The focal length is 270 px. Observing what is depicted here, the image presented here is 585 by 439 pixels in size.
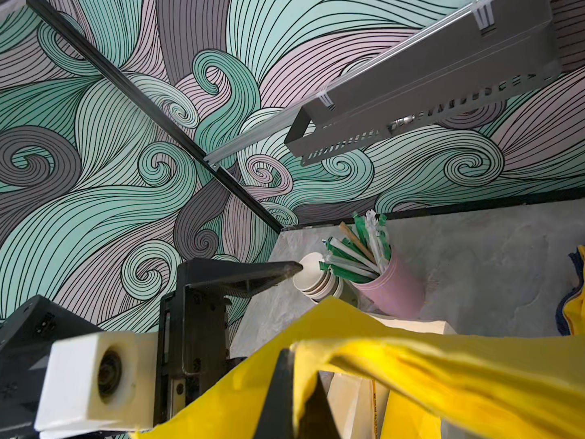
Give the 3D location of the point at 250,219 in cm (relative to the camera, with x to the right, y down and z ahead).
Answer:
(-16.1, -0.3, 108.3)

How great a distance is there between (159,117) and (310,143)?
59.6 cm

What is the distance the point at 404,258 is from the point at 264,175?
50.1 centimetres

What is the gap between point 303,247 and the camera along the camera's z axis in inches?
38.12

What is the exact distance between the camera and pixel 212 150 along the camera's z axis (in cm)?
91.4

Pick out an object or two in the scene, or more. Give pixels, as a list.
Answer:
- sheet (442, 372)

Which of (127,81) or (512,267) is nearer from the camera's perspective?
(512,267)

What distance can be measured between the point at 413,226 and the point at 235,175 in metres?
0.613

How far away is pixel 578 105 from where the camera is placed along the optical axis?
0.432 metres

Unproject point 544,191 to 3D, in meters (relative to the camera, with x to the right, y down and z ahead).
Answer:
(0.528, -0.055, 0.568)

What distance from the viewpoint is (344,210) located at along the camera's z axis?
90.3 centimetres

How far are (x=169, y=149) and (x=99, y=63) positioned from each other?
0.275 meters

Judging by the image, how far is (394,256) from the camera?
51.5 centimetres

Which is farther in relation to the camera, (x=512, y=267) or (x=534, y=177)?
(x=534, y=177)

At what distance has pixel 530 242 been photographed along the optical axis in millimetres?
517

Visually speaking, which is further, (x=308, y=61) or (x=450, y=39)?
(x=308, y=61)

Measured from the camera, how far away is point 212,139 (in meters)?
0.867

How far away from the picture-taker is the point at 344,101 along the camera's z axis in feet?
1.769
